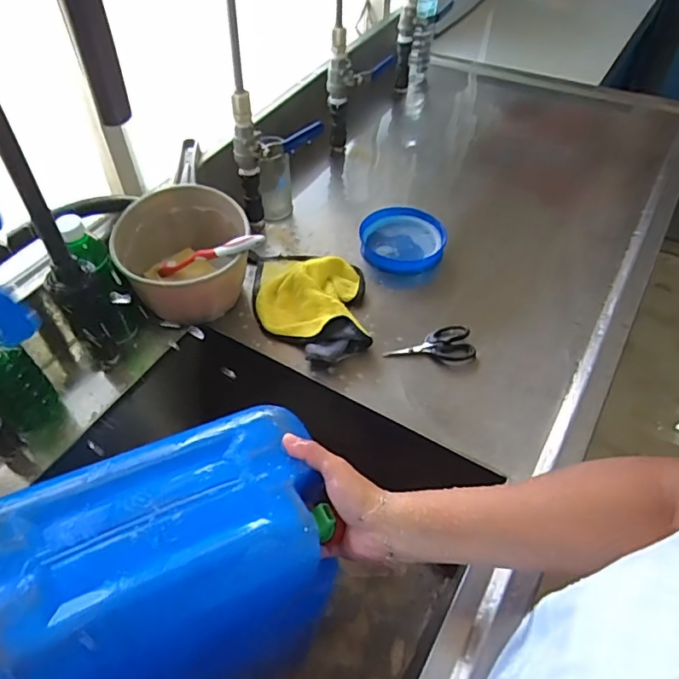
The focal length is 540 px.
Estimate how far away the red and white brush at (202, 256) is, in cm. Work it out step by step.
Edges: (156, 272), (264, 237)
Physical size across the view: about 14.1 cm
Size in pixels = sqrt((264 - 156)^2 + (272 - 237)^2) = 114 px
Distance = focal length * physical size / size in pixels = 540 * 14.1 / 114 = 66.8 cm
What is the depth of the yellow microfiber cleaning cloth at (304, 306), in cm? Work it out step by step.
Edges: (251, 298), (363, 298)
Physical size across the view: about 14.7 cm
Size in pixels = 363 - 251 = 112 px
Distance = focal length * physical size / size in pixels = 540 * 14.7 / 112 = 70.9 cm
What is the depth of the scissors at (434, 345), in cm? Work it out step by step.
Edges: (384, 355), (476, 354)
Physical size across the view: about 11.4 cm
Size in pixels = sqrt((476 - 384)^2 + (355 - 354)^2) = 92 px
Distance = focal length * physical size / size in pixels = 540 * 11.4 / 92 = 66.9 cm
